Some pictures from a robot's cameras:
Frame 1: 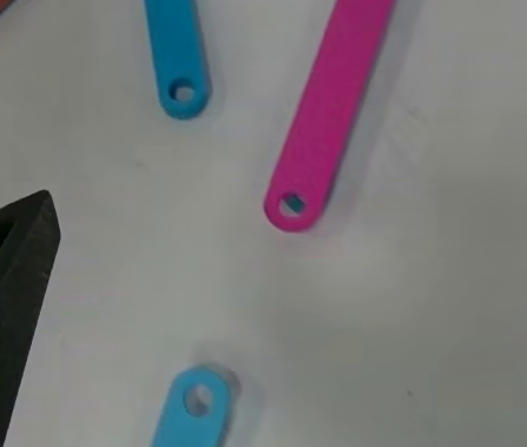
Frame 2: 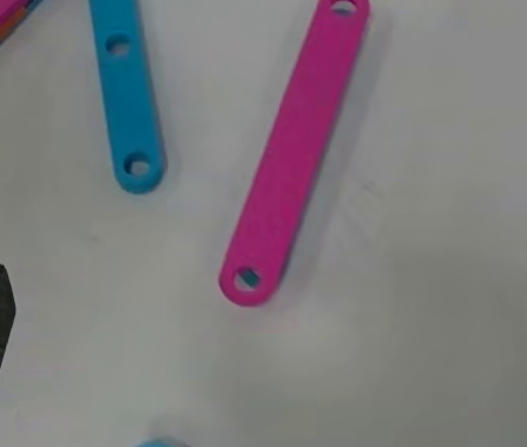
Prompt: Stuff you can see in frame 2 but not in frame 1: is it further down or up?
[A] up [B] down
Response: [A]

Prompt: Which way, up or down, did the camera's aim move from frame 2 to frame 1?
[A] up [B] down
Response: [B]

